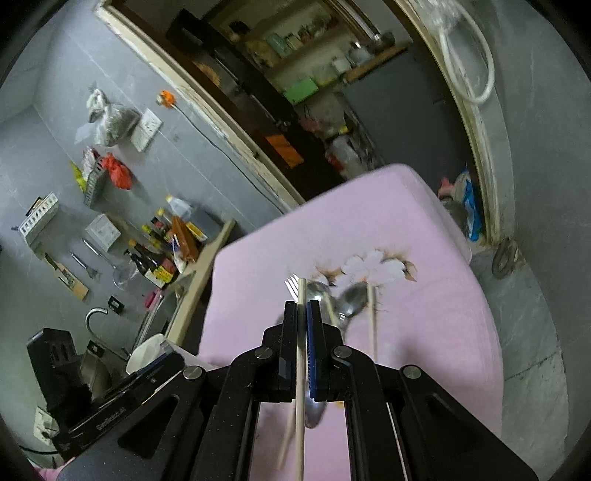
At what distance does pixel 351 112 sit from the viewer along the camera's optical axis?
0.909 meters

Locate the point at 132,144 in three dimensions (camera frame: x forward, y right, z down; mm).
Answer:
(648, -647, -415)

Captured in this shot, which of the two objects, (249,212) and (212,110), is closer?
(212,110)

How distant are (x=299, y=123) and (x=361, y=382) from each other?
151.8 cm

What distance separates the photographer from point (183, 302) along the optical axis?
0.635m

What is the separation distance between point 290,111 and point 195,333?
1416mm

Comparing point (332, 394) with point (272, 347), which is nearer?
point (332, 394)

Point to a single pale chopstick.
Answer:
(302,296)

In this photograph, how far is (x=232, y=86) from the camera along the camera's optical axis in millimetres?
1159

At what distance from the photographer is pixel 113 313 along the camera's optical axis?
0.745 meters

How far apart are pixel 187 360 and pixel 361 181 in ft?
1.304

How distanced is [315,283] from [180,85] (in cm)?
72.7

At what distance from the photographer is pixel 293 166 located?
1.468 m

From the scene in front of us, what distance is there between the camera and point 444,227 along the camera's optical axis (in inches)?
9.57

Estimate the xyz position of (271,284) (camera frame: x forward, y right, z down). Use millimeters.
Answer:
(407, -46, 62)

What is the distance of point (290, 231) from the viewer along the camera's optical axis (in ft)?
1.505

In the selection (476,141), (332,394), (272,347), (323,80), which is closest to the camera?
(332,394)

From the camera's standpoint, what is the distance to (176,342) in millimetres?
501
